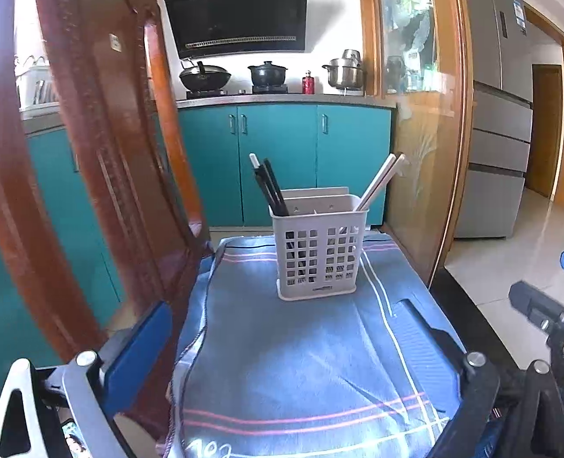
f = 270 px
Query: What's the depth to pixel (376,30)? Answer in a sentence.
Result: I'd estimate 134.6 centimetres.
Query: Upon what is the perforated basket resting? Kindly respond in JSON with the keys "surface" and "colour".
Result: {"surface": "cloth", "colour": "blue"}
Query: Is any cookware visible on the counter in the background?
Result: Yes, several pots and pans are visible on the counter.
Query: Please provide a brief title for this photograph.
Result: Robot Gripper Facing a Household Kitchen
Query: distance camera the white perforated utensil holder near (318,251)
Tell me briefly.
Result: 40.1 centimetres, roughly.
